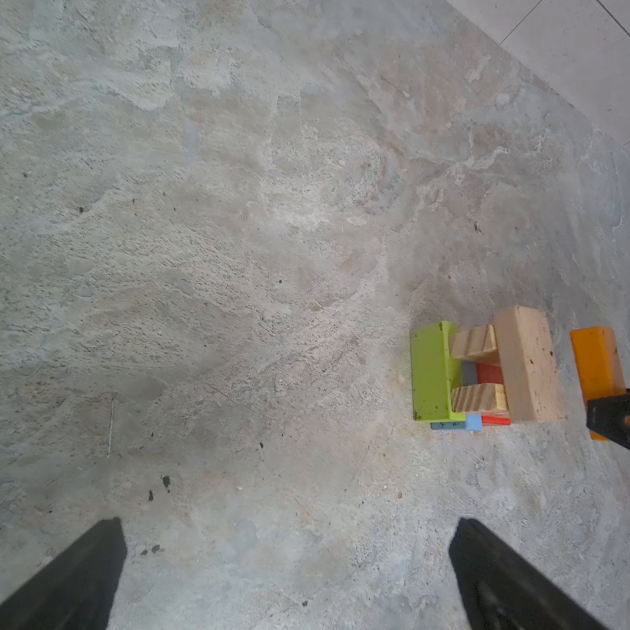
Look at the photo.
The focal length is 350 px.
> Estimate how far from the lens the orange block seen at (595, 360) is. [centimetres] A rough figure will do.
That's 20 centimetres.
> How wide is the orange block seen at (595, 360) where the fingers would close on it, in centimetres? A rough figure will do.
The orange block seen at (595, 360): about 2 centimetres.
